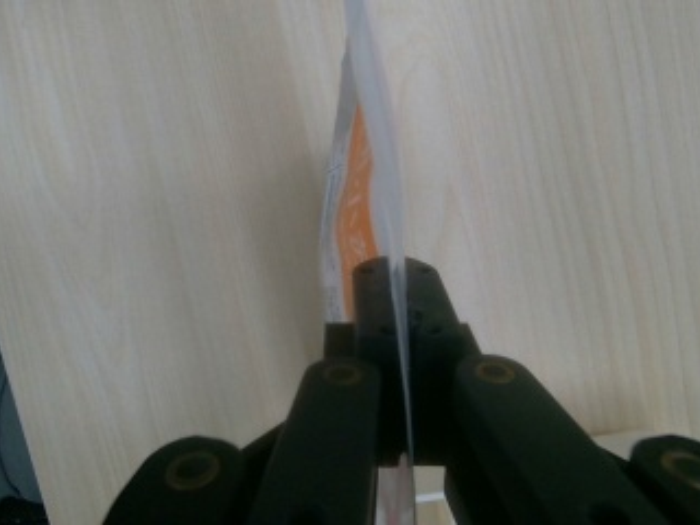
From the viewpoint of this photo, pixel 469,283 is 263 millimeters away.
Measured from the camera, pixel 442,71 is 251 millimeters away.
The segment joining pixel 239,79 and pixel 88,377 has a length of 183 millimeters.
